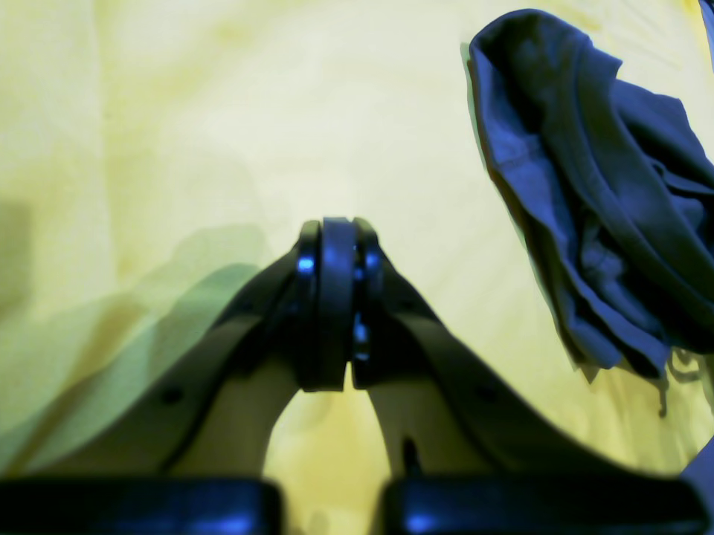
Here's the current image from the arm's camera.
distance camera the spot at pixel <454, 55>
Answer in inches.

approximately 9.6 inches

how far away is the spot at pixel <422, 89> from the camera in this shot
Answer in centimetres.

approximately 22.2 centimetres

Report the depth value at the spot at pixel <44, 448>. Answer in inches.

approximately 4.2 inches

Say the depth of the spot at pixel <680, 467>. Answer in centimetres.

approximately 34.6 centimetres

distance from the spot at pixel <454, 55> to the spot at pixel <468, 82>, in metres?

approximately 0.018 metres

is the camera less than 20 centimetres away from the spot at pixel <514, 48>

no

